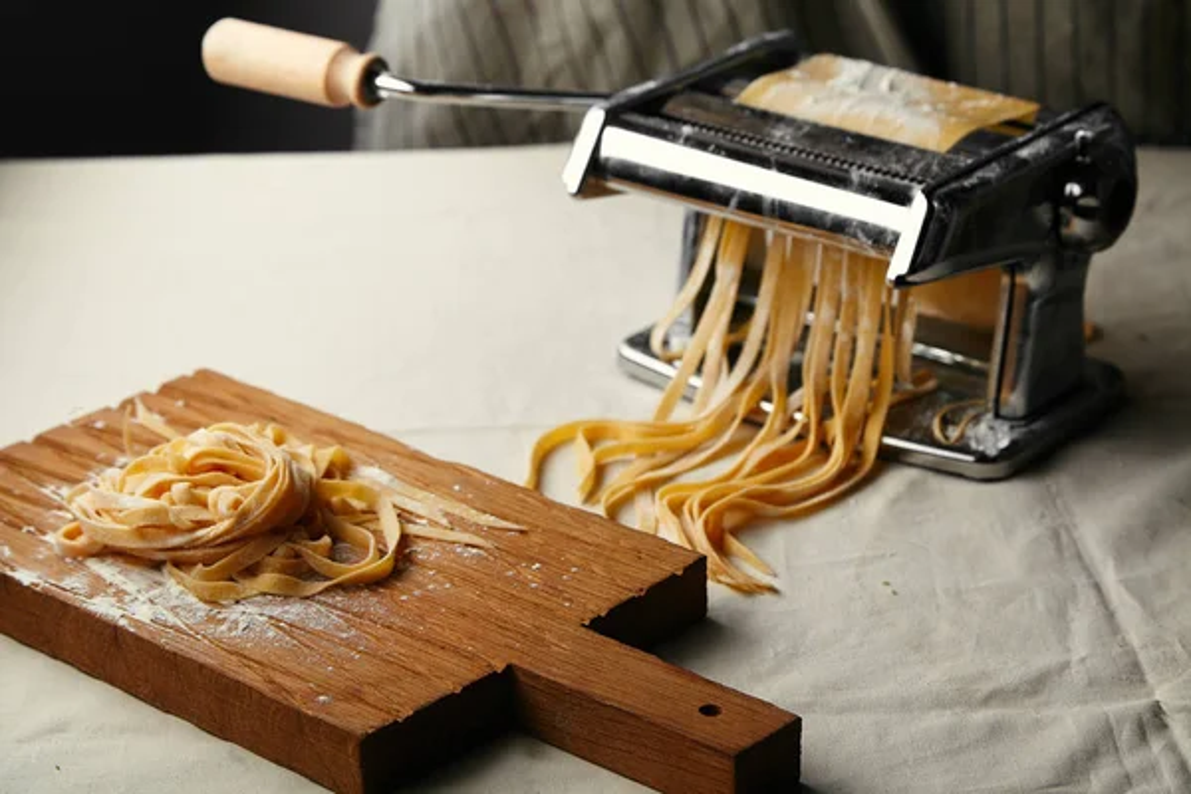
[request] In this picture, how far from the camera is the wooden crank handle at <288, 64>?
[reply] 115.3 centimeters.
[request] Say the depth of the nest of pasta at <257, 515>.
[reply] 95.3 centimeters.
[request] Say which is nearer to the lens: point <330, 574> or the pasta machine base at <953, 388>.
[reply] Point <330, 574>.
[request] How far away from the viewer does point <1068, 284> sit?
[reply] 108.8 centimeters.
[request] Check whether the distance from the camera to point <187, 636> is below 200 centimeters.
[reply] Yes.
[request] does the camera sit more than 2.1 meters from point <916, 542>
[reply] No.
